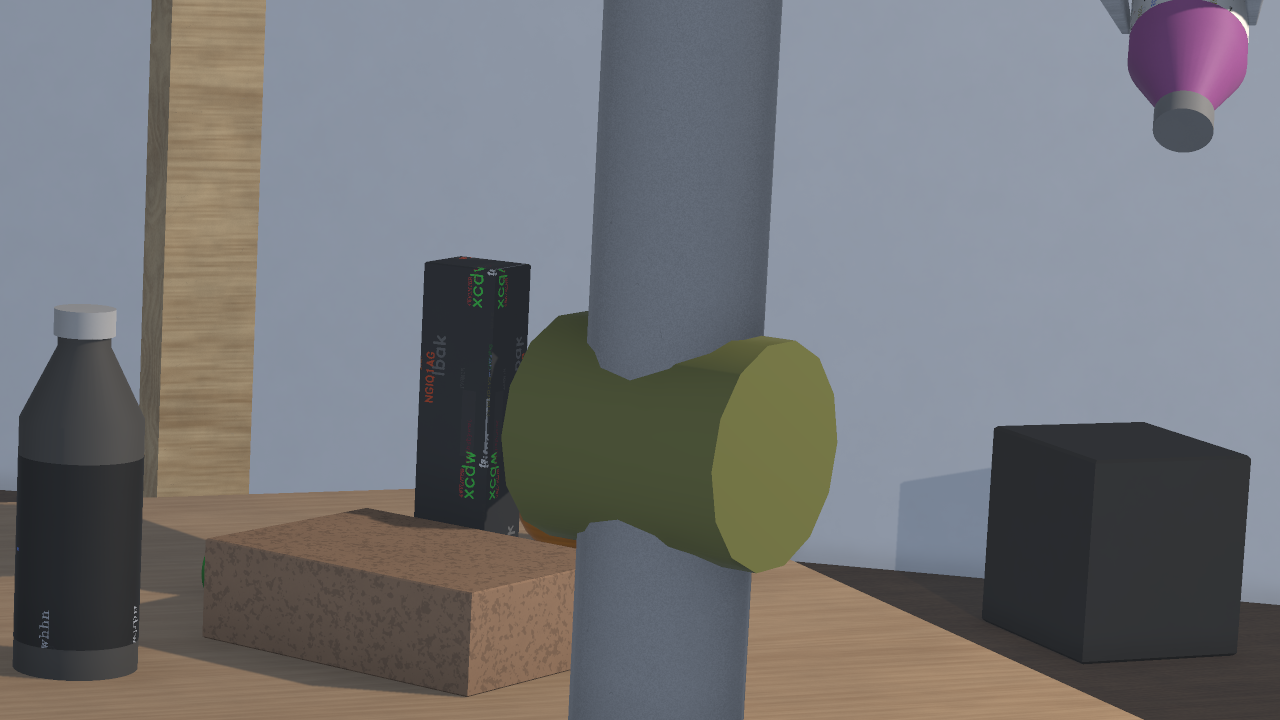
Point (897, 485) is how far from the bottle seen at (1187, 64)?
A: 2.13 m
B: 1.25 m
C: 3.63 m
C

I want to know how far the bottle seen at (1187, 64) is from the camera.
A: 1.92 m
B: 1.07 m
A

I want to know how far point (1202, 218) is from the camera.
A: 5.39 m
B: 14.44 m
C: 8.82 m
A

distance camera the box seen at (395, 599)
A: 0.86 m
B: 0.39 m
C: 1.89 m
C

